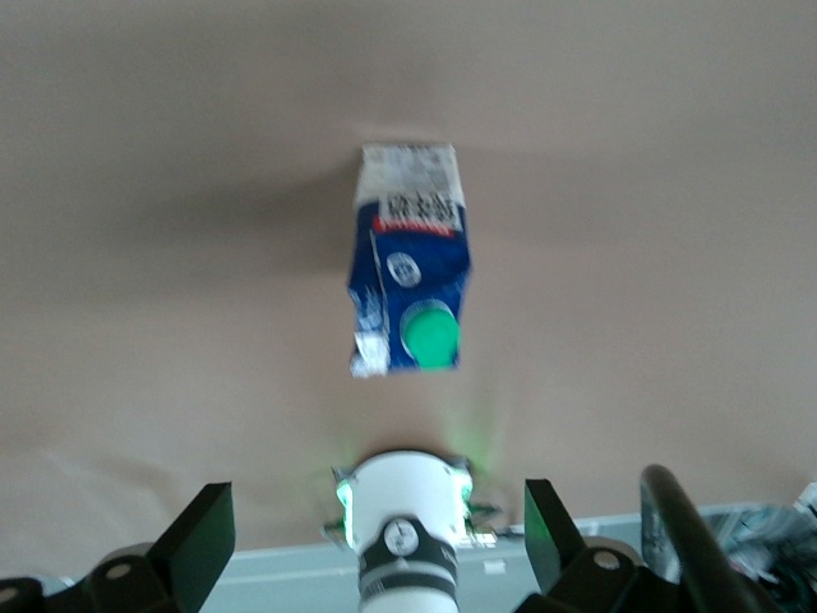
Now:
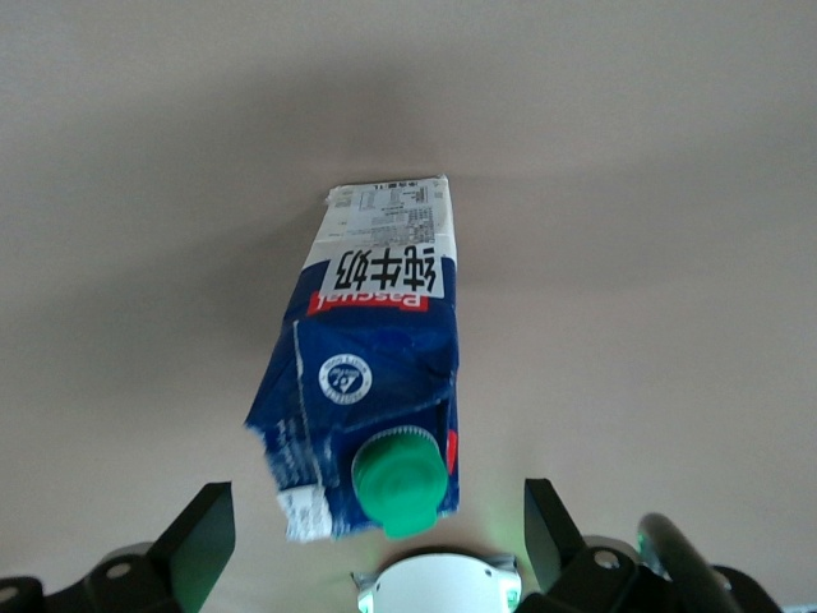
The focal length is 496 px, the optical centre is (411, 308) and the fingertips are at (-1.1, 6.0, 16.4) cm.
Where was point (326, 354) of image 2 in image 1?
[392, 254]
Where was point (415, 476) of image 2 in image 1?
[442, 332]
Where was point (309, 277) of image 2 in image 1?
[367, 209]
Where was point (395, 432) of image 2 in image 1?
[432, 305]
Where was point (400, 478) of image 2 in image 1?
[433, 332]
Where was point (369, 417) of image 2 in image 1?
[419, 294]
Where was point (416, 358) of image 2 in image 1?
[446, 264]
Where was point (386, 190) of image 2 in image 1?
[409, 153]
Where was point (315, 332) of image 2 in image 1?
[385, 241]
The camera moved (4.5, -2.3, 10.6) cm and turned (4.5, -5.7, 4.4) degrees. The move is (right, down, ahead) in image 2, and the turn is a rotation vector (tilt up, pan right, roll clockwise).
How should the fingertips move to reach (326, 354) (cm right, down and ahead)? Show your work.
In image 1: (392, 254)
Lens distortion: small
Corrected for the turn = (392, 254) rotated by (-4.5, 5.7, -4.4) degrees = (439, 293)
Parallax in x = 439 - 326 = 113 px
Pixels from centre = 439 - 411 = 28 px
Depth = (focal length * move right - pixels from centre * move ahead) / parallax = (496 * 4.5 - 28 * 10.6) / 113 = (2232 - 296.8) / 113 = 1935.2 / 113 = 17.1 cm
Right of the camera = (x - centre x) * depth / focal length = (326 - 411) * 17.1 / 496 = -2.9 cm
Down from the camera = (y - centre y) * depth / focal length = (354 - 308) * 17.1 / 496 = 1.6 cm
From the fingertips = (right, down, depth) - fingertips = (-2.9, 1.6, 17.1) - (-1.1, 6.0, 16.4) = (-1.8, -4.4, 0.7) cm
Would closing now pinch that exact spot? no
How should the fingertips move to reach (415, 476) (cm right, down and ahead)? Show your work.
In image 1: (442, 332)
Lens distortion: small
Corrected for the turn = (442, 332) rotated by (-4.5, 5.7, -4.4) degrees = (496, 367)
Parallax in y = 367 - 476 = -109 px
Pixels from centre = 367 - 308 = 59 px
Depth = (focal length * move down - pixels from centre * move ahead) / parallax = (496 * (-2.3) - 59 * 10.6) / (-109) = (-1140.8 - 625.4) / (-109) = -1766.2 / (-109) = 16.2 cm
Right of the camera = (x - centre x) * depth / focal length = (415 - 411) * 16.2 / 496 = 0.1 cm
Down from the camera = (y - centre y) * depth / focal length = (476 - 308) * 16.2 / 496 = 5.5 cm
From the fingertips = (right, down, depth) - fingertips = (0.1, 5.5, 16.2) - (-1.1, 6.0, 16.4) = (1.2, -0.5, -0.2) cm
Would closing now pinch that exact spot? yes
